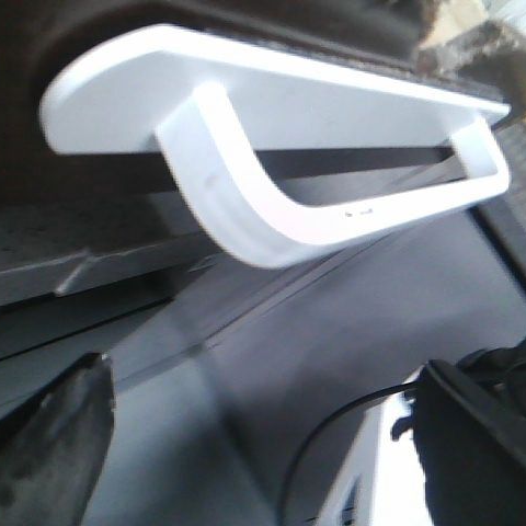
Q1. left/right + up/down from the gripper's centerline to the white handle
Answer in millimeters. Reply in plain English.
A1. 0 mm to the right and 42 mm up.

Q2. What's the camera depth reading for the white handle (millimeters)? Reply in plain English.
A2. About 88 mm.

